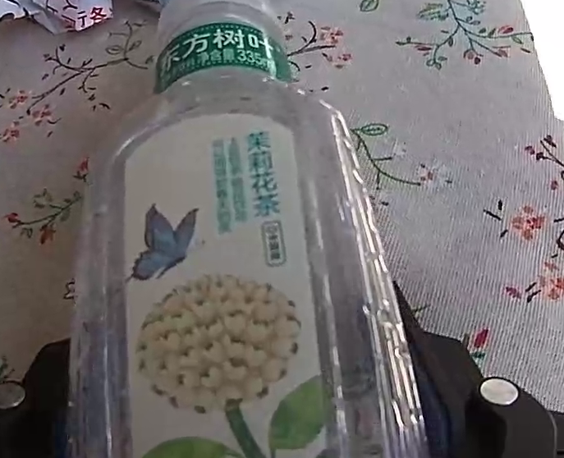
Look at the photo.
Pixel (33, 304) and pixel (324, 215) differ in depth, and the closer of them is pixel (324, 215).
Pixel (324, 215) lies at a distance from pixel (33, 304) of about 10 cm.
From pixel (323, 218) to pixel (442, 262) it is 6 cm.
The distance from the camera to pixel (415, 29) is 17 cm.
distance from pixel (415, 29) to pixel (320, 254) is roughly 13 cm
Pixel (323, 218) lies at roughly 9 cm from the camera.
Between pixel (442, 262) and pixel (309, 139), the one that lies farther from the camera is pixel (442, 262).
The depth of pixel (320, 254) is 8 cm.
